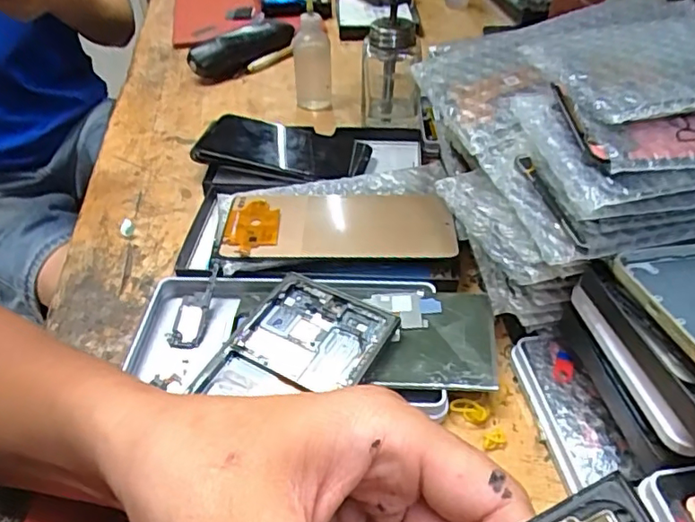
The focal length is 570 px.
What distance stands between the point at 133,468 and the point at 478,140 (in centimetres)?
24.1

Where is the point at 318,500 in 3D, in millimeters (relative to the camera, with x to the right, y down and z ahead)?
(-8, 69, 159)

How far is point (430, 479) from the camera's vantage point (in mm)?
159

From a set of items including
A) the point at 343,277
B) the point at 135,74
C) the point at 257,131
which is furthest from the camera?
the point at 135,74

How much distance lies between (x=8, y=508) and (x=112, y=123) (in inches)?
15.64

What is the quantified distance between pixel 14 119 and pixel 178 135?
1.011 ft

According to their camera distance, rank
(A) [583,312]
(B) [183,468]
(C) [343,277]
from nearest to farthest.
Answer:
1. (B) [183,468]
2. (A) [583,312]
3. (C) [343,277]

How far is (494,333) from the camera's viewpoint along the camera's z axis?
0.353 metres

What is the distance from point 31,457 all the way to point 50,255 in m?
0.526

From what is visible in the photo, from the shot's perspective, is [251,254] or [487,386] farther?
[251,254]

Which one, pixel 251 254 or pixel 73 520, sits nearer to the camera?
pixel 73 520

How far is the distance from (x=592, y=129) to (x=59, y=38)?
0.755 metres

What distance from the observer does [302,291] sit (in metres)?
0.346

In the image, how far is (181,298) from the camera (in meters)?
0.371

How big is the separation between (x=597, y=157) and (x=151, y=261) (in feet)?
0.981

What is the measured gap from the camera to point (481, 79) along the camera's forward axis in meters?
0.348

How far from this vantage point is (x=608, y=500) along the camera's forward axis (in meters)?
0.135

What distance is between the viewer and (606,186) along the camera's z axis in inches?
9.54

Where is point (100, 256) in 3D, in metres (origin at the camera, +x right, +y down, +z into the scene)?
(-0.179, -0.003, 0.414)

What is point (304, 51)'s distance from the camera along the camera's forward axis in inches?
22.64

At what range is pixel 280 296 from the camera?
0.343m

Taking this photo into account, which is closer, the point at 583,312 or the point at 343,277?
the point at 583,312

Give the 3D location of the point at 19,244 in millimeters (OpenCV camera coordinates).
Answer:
(-392, -19, 680)
